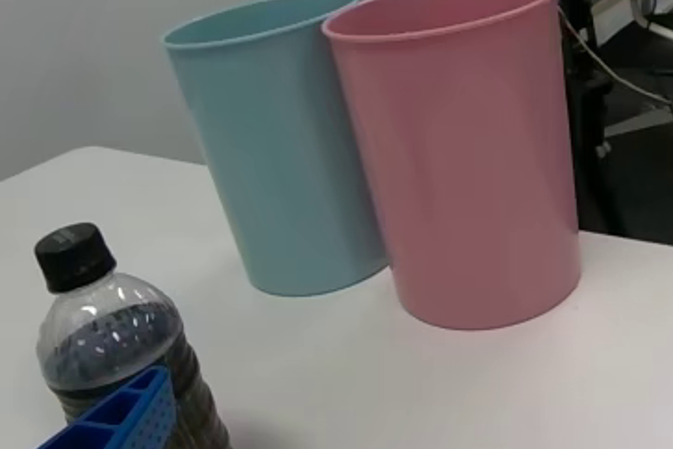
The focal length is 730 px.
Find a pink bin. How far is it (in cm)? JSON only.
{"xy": [462, 125], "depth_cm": 45.5}
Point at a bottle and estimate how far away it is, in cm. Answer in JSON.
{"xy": [97, 327], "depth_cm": 34.4}
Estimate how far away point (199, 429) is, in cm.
38.0
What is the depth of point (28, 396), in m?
0.544
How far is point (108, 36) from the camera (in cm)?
163.7
